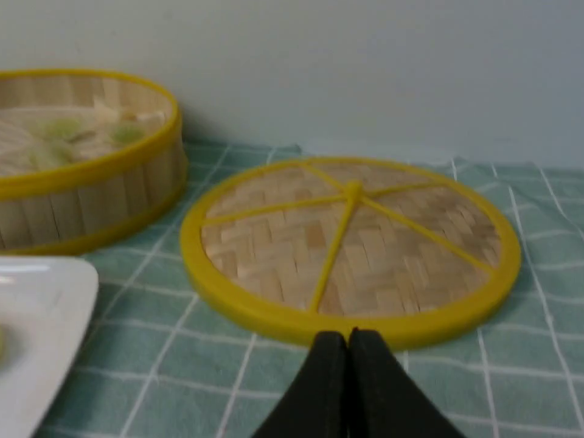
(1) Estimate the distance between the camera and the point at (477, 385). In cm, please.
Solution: ~31.2 cm
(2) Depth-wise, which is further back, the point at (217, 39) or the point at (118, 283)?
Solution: The point at (217, 39)
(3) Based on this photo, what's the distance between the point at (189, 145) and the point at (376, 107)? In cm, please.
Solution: ~20.3 cm
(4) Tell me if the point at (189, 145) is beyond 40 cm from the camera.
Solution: Yes
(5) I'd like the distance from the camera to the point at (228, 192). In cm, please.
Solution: ~47.6 cm
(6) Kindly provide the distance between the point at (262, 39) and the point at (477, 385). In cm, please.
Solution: ~38.5 cm
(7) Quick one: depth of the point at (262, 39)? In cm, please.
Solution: ~54.8 cm
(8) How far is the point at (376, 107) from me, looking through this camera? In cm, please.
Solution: ~56.4 cm
